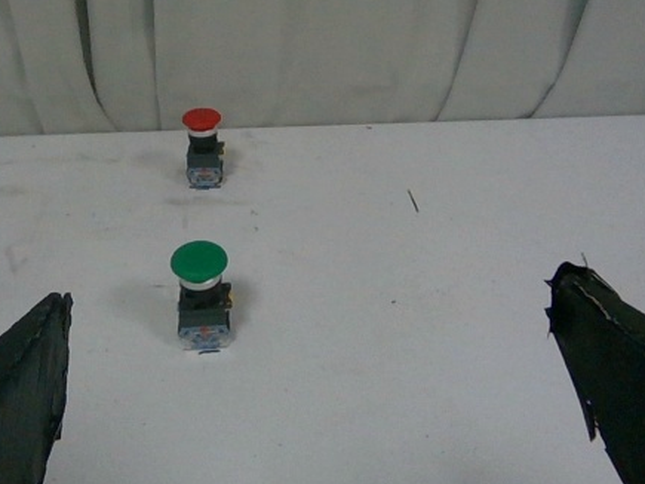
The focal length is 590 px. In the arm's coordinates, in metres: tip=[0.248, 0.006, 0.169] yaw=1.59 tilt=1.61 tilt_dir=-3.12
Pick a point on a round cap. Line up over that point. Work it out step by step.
Round cap: pixel (197, 260)
Going straight down, the gripper lands: below the picture
Gap right in the picture ≈ -0.042 m
Gap up in the picture ≈ 0.242 m
Picture right, in the arm's axes = (cos(yaw), sin(yaw)) = (cos(1.59), sin(1.59)) = (-0.019, 1.000)
Picture up, in the arm's axes = (-sin(yaw), cos(yaw)) = (-1.000, -0.019)
Move = gap right × picture right + gap up × picture up = -0.042 × (-0.019, 1.000) + 0.242 × (-1.000, -0.019) = (-0.241, -0.047) m
Goal = tip + move = (0.248, 0.006) + (-0.241, -0.047) = (0.007, -0.041) m
Length of the move = √((-0.241)² + (-0.047)²) = 0.246 m
Lined up already (within 0.02 m)? 0.246 ≥ 0.02, so no
